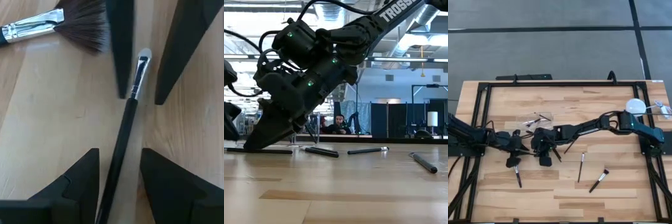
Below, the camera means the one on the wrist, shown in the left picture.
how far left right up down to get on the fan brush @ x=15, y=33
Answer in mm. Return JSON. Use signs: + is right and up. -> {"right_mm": -62, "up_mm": 59}
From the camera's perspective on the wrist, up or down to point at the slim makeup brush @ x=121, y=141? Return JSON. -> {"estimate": "up"}
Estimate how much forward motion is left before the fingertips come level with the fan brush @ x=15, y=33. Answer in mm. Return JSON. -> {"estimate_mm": 41}
